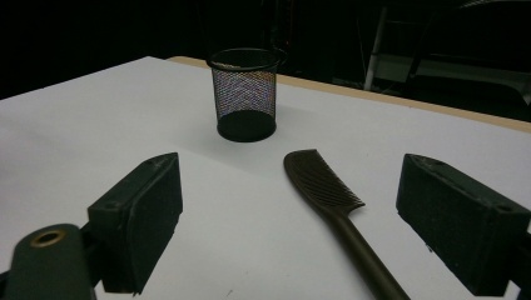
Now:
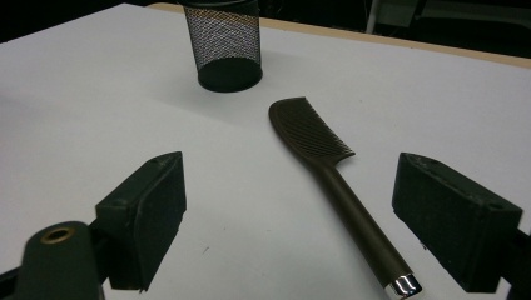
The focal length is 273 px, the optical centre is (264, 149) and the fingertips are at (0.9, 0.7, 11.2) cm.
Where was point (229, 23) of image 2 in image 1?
[250, 80]
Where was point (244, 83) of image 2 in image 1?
[260, 134]
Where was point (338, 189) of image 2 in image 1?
[352, 238]
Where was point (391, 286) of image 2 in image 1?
out of view
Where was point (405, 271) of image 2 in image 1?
out of view
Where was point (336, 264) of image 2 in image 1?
out of view
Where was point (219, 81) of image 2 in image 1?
[237, 132]
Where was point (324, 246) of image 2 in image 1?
[340, 293]
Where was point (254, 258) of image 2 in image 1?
out of view
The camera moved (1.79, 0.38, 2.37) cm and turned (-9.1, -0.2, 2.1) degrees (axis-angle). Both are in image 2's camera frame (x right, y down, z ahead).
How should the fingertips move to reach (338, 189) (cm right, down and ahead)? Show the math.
Same point in image 1: (352, 238)
Lens distortion: small
With the camera's turn undone = (352, 238) rotated by (9.1, 0.2, -2.1) degrees = (352, 189)
Shift in x = 352 - 338 = 14 px
Pixels from centre = 352 - 264 = 88 px
Depth = (focal length · move right - pixels from centre · move ahead) / shift = (273 · 1.79 - 88 · 2.37) / 14 = (488.67 - 208.56) / 14 = 280.11 / 14 = 20.0 cm
Right of the camera = (x - centre x) · depth / focal length = (338 - 264) · 20.0 / 273 = 5.4 cm
Down from the camera = (y - centre y) · depth / focal length = (189 - 149) · 20.0 / 273 = 2.9 cm
Offset = (right, down, depth) - fingertips = (5.4, 2.9, 20.0) - (0.9, 0.7, 11.2) = (4.5, 2.2, 8.8) cm
Between the fingers? no
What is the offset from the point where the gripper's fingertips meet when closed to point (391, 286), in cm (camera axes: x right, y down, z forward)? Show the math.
Same point in image 1: out of view, so can't triangulate
Depth by eye ≈ 14.8 cm
Right of the camera = (x - centre x) · depth / focal length = (391 - 264) · 14.8 / 273 = 6.9 cm
Down from the camera = (y - centre y) · depth / focal length = (286 - 149) · 14.8 / 273 = 7.4 cm
Offset = (right, down, depth) - fingertips = (6.9, 7.4, 14.8) - (0.9, 0.7, 11.2) = (6.0, 6.7, 3.6) cm
Between the fingers? no
